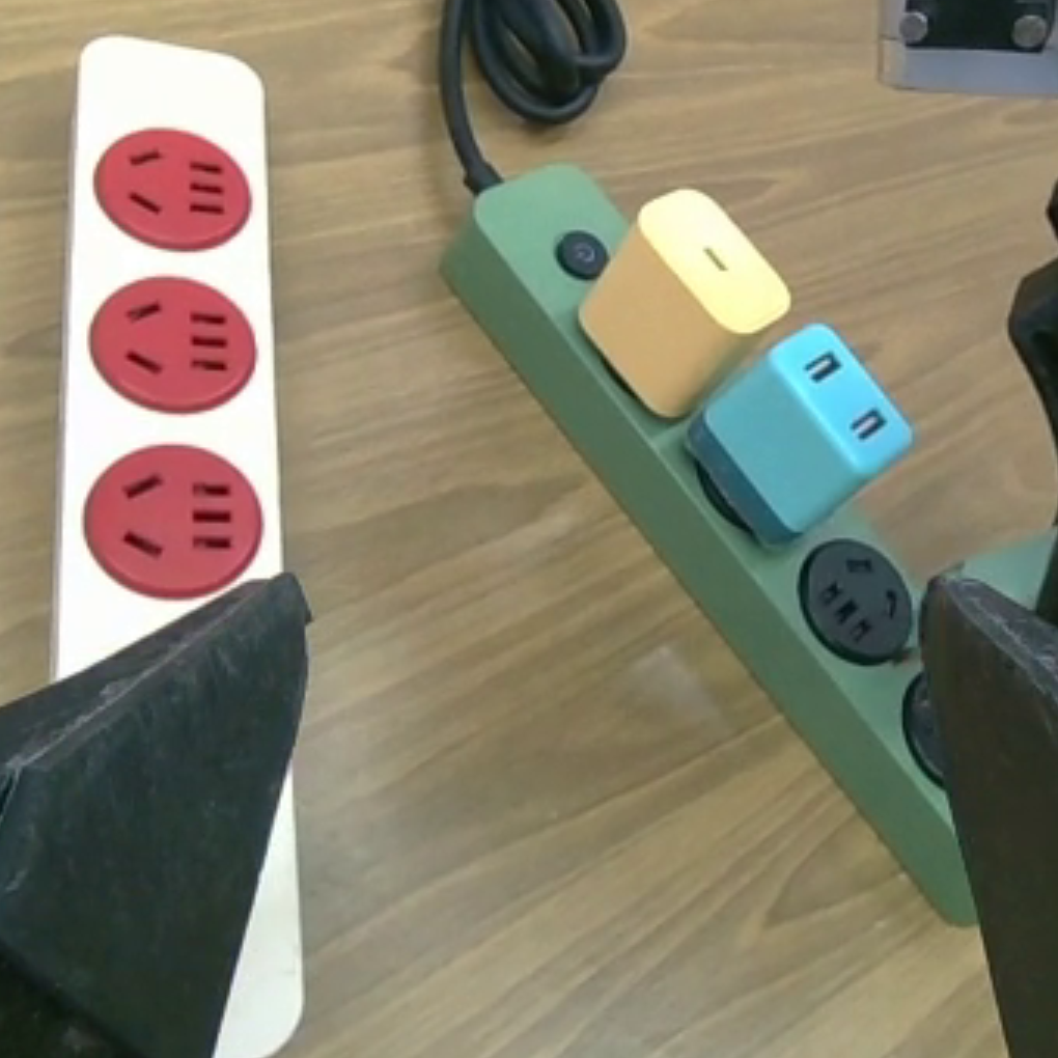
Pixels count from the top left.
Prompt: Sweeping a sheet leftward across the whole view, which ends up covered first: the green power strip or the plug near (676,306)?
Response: The plug

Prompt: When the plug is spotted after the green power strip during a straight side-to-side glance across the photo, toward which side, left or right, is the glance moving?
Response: Right

